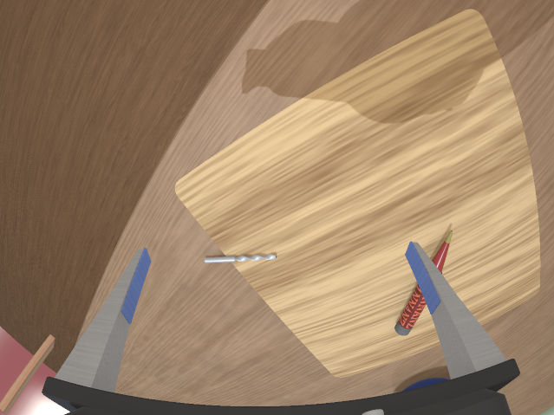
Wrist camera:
[request] How far am I from the surface at [293, 322], measured at the fingertips? I need it in centimetres.
[reply] 23.2
[request] Tell me the sideways distance I'd have to cover to line up with the marker. I need it in centimetres. Use signs: + is right.
[reply] 14.6
[request] How much does the wrist need to advance for the fingertips to be even with the marker? I need it in centimetres.
[reply] 7.3
